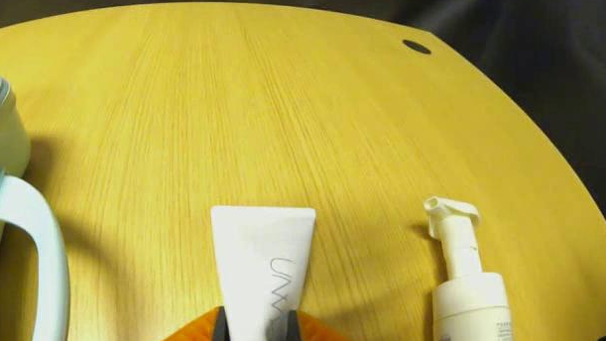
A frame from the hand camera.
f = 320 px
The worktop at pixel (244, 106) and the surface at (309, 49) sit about 7.1 inches from each other.
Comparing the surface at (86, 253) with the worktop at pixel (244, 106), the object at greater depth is the worktop at pixel (244, 106).
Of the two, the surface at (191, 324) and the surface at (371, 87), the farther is the surface at (371, 87).
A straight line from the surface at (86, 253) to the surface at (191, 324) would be 3.3 inches long.
